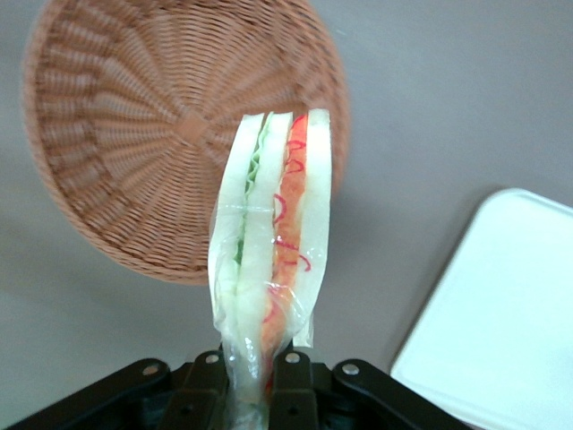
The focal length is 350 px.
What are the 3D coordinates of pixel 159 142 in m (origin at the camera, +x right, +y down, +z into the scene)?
(-0.130, -0.077, 0.348)

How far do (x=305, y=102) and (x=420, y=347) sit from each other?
0.298 meters

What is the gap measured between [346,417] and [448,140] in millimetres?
301

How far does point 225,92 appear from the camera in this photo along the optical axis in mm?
327

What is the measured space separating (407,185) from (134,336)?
1.206 feet

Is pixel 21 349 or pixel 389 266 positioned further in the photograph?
pixel 21 349

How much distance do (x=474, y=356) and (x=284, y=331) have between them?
0.361 m

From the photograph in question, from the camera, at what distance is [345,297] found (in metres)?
0.390

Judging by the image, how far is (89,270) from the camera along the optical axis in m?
0.410

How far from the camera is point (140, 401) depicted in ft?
0.328

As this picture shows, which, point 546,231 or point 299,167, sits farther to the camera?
point 546,231

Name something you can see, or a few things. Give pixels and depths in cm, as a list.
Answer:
- tray (501,313): 37.7 cm
- sandwich (273,242): 13.9 cm
- empty basket (133,134): 34.8 cm

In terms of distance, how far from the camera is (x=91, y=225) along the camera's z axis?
1.117 ft

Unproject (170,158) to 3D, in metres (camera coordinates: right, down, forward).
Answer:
(-0.120, -0.062, 0.351)

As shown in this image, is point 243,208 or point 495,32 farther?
point 495,32

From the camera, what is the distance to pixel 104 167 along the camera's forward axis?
362mm

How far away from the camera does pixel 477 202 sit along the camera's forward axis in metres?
0.349

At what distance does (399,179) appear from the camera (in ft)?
1.148
